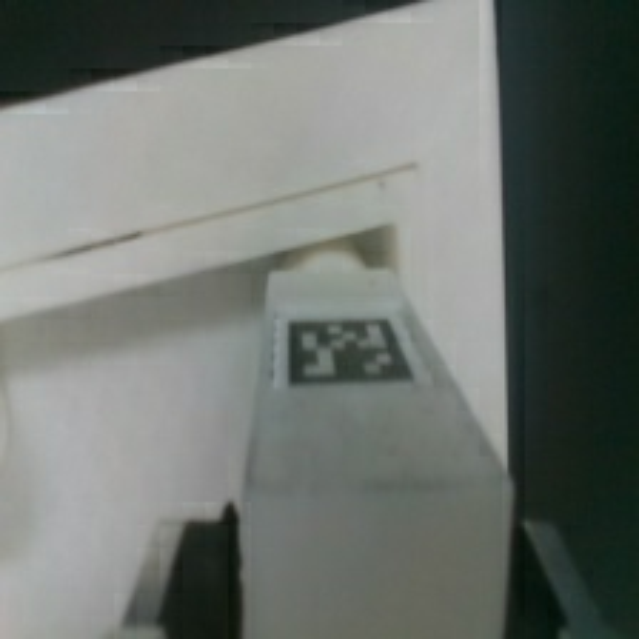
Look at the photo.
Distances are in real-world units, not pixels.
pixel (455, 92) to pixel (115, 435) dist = 11.5 centimetres
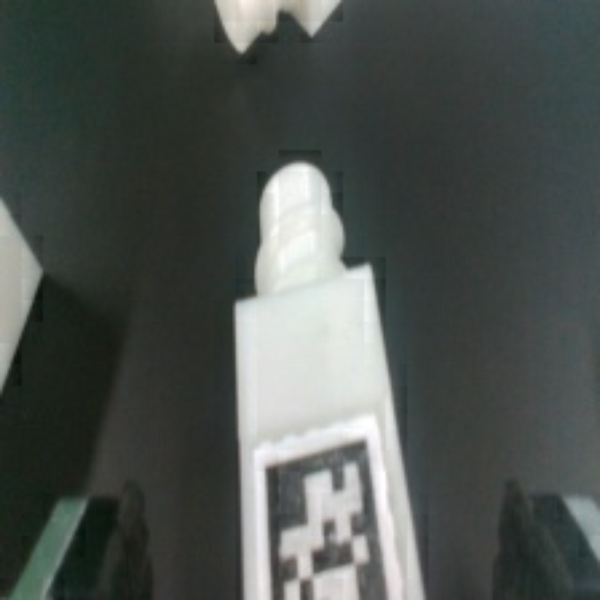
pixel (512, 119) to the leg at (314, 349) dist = 9.5 centimetres
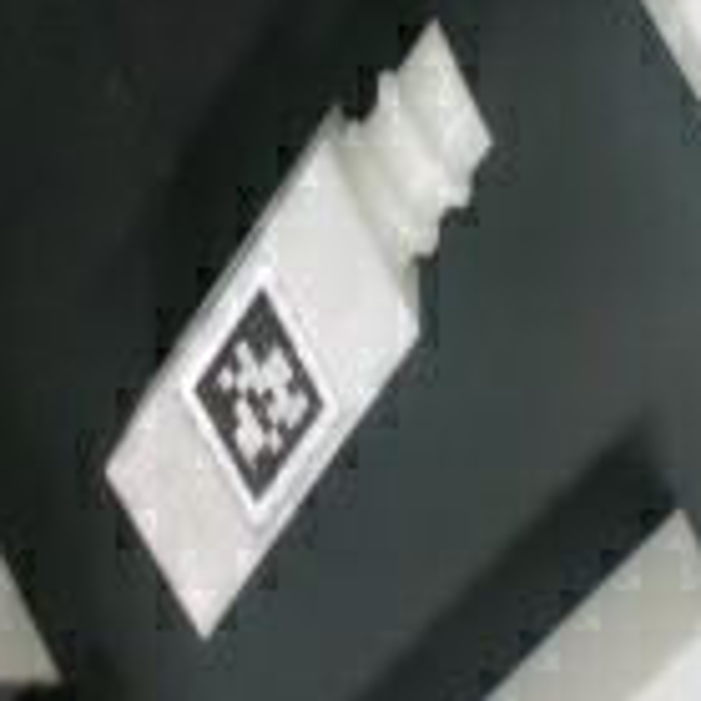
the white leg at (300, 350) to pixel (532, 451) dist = 6.4 centimetres
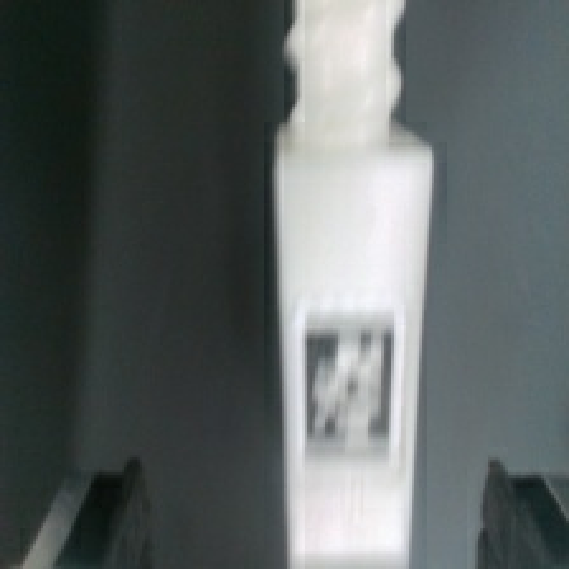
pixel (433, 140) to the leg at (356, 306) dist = 4.5 centimetres
